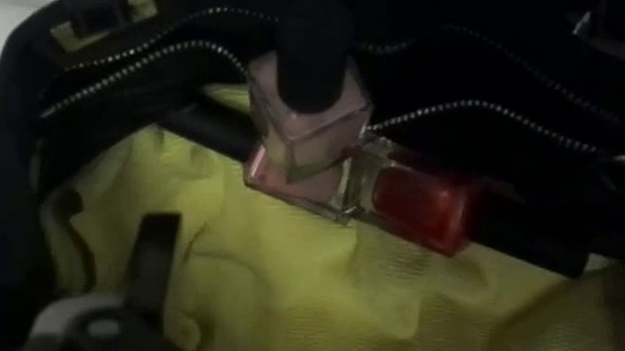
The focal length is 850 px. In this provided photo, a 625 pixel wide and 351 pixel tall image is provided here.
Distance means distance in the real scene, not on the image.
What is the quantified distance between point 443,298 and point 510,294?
0.03 metres

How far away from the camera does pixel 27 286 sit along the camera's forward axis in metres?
0.23

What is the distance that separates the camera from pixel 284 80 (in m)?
0.22

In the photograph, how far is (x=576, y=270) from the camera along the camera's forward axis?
301 mm

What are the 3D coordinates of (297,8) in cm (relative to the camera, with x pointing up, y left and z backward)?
(4.0, 0.4, -20.3)

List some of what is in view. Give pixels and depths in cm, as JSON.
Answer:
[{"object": "red bottle", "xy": [422, 203], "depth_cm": 29.3}]

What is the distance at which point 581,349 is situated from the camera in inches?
12.17

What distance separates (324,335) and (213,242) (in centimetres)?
5.9

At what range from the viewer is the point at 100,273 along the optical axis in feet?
1.11

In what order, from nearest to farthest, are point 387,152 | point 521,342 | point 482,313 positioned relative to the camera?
point 387,152
point 521,342
point 482,313

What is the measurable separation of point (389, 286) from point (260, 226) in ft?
0.19

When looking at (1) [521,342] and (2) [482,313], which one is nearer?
(1) [521,342]

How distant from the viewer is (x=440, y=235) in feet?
0.97

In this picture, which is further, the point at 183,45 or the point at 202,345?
the point at 202,345

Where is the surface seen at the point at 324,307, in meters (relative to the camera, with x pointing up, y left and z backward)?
(-0.054, -0.004, -0.356)

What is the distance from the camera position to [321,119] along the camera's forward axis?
0.23m

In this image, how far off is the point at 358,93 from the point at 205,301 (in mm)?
163

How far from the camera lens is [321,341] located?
35.6cm
